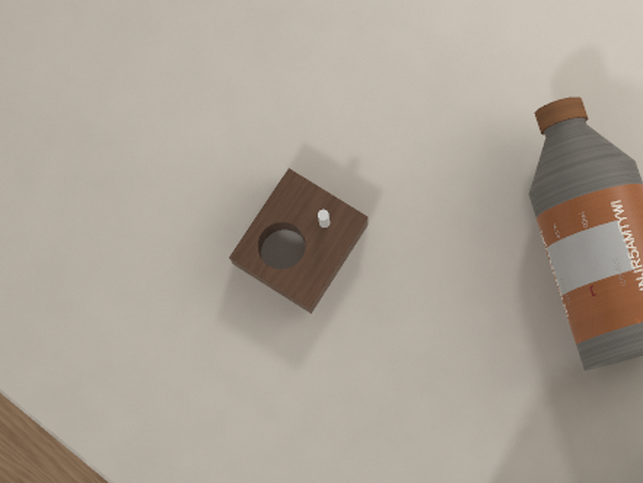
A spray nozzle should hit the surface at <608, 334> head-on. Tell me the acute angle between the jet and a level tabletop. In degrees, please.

54

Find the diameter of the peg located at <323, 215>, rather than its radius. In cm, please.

0.7

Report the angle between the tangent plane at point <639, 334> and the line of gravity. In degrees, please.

82

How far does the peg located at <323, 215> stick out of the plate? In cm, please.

2.2

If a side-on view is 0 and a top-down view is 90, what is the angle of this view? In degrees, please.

79

